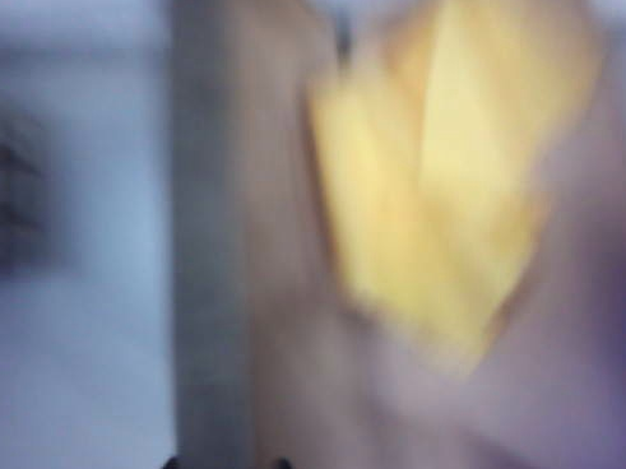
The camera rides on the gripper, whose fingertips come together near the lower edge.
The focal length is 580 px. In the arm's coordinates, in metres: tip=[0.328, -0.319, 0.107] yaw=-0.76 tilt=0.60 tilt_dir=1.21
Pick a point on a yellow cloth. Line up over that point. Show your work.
Yellow cloth: at (454, 181)
Going straight down, the gripper lands at: (229, 465)
Gap right in the picture ≈ 0.037 m
Gap up in the picture ≈ 0.056 m
Picture right, in the arm's axes = (cos(yaw), sin(yaw)) = (cos(-0.76), sin(-0.76)) = (0.725, -0.689)
Picture up, in the arm's axes = (-sin(yaw), cos(yaw)) = (0.689, 0.725)
Move = gap right × picture right + gap up × picture up = 0.037 × (0.725, -0.689) + 0.056 × (0.689, 0.725) = (0.065, 0.015) m
Goal = tip + move = (0.328, -0.319) + (0.065, 0.015) = (0.393, -0.304) m
Distance to move = √(0.065² + 0.015²) = 0.067 m
Lined up before moving (within 0.02 m)? 0.067 ≥ 0.02, so no
